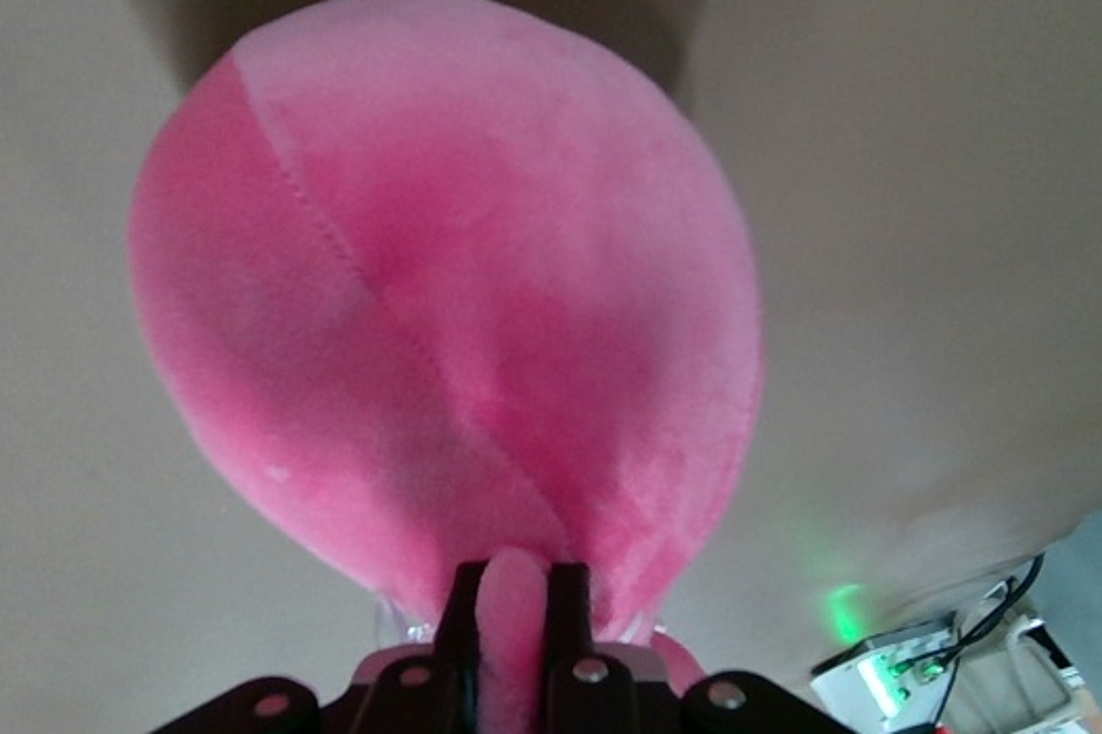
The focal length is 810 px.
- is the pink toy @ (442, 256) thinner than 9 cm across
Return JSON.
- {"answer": false}
